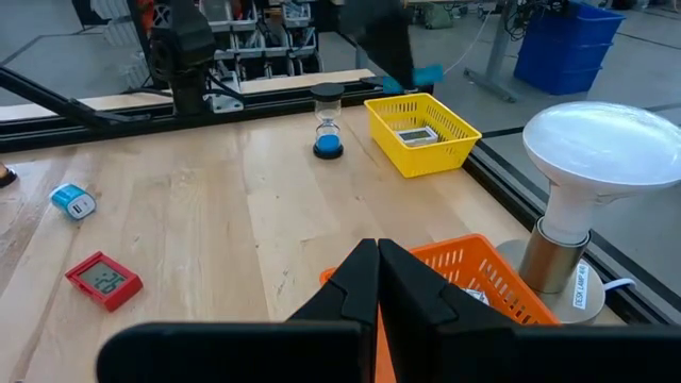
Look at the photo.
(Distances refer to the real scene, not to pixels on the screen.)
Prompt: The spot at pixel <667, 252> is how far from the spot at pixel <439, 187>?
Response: 1598 mm.

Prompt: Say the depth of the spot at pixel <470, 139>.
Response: 446 mm.

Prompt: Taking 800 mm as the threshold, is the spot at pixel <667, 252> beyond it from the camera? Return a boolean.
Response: True

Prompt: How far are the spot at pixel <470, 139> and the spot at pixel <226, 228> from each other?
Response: 323 mm.

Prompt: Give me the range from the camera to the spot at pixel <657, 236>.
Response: 1502 mm.

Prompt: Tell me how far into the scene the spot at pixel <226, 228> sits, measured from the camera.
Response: 395 mm.

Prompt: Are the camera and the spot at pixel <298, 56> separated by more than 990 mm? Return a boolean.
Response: True

